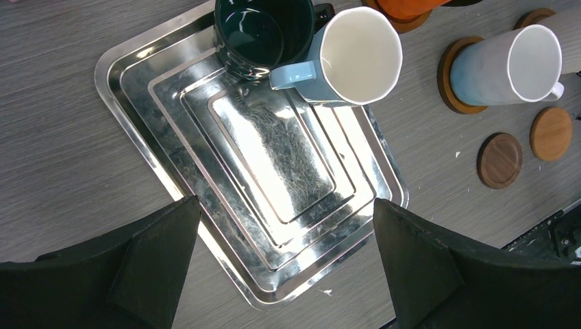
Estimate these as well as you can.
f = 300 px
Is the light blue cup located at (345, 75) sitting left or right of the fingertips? Right.
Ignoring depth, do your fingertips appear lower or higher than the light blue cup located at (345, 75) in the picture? Lower.
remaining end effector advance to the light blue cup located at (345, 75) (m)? 0.183 metres.
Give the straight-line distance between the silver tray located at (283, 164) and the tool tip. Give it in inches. 8.5 inches.
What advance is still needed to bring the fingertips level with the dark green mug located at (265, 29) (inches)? 9.8 inches.
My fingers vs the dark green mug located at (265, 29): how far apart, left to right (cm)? Left by 2.5 centimetres.
